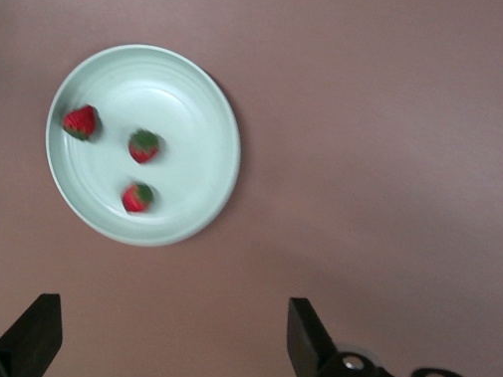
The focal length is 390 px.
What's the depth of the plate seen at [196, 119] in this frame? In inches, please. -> 15.1 inches.
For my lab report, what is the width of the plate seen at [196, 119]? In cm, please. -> 20.1 centimeters.
